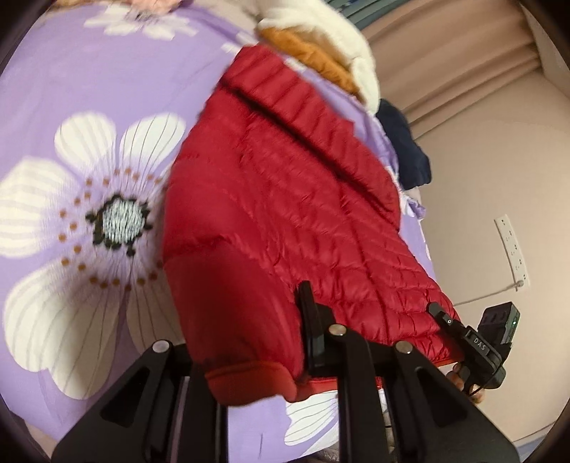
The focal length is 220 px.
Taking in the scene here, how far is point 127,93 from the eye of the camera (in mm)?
154

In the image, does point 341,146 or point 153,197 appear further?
point 341,146

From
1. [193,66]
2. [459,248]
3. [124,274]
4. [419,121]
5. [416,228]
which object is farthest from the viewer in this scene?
[419,121]

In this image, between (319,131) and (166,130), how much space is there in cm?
21.4

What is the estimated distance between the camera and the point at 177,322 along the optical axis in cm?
12.5

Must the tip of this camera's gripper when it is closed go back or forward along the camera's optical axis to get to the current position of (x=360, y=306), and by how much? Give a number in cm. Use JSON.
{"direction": "forward", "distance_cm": 5.5}

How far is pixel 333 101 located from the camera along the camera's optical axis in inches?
19.88

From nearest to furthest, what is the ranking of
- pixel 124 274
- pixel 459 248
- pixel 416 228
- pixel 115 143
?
pixel 124 274, pixel 115 143, pixel 416 228, pixel 459 248

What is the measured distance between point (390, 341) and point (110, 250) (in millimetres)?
250

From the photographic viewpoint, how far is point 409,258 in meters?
0.319

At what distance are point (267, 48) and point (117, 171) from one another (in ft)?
0.992

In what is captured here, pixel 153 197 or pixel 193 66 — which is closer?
pixel 153 197

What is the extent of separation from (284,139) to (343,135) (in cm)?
13.8

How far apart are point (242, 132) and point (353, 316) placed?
0.214 m

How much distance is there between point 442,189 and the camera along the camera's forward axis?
1134 mm

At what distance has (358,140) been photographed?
0.373 m

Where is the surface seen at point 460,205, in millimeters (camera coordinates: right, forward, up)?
(1049, 999, 164)

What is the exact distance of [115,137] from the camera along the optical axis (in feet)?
0.450

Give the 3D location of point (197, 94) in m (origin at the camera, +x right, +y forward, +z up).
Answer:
(-0.116, 0.229, 0.182)

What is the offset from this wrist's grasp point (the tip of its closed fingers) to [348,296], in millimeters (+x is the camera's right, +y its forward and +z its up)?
(57, 55, -22)

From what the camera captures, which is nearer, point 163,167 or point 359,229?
point 163,167

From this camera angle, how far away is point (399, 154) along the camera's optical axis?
633mm

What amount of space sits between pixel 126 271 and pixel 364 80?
721mm

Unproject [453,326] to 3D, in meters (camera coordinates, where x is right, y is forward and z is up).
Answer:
(0.217, 0.201, -0.121)

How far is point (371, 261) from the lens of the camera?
0.245 metres

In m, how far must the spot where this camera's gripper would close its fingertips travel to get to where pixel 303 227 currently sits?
0.092

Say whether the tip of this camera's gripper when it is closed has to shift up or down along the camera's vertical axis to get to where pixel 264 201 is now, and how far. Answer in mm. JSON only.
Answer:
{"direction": "up", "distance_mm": 63}
